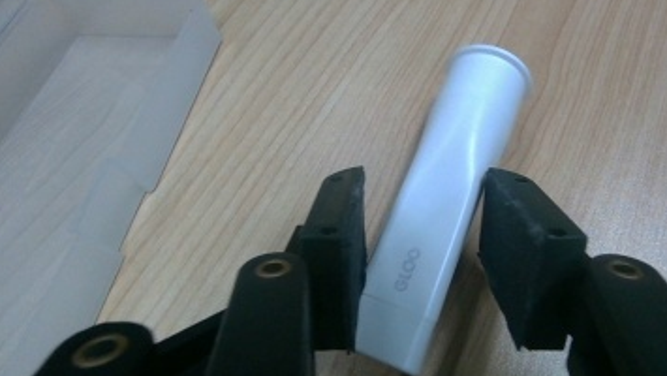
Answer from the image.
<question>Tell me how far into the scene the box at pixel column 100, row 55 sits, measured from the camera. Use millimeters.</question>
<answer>about 169 mm</answer>
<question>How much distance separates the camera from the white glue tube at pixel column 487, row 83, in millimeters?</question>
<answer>about 109 mm</answer>
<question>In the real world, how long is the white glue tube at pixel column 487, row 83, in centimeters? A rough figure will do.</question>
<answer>about 9 cm</answer>
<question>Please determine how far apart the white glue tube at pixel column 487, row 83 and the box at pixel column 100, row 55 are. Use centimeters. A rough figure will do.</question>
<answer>about 16 cm</answer>
